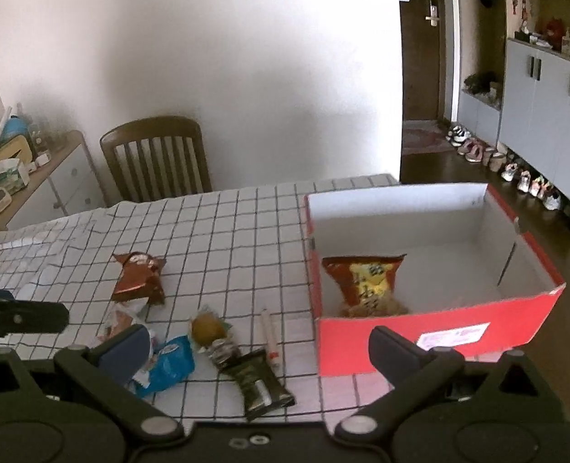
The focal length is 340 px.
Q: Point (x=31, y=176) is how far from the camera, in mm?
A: approximately 905 millimetres
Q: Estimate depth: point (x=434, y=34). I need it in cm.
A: approximately 239.1 centimetres
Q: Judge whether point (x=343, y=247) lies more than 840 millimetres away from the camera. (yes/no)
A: no
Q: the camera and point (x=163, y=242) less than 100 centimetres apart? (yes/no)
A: yes
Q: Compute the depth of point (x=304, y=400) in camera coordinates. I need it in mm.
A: approximately 325 millimetres
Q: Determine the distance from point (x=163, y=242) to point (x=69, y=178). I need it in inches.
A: approximately 30.4 inches
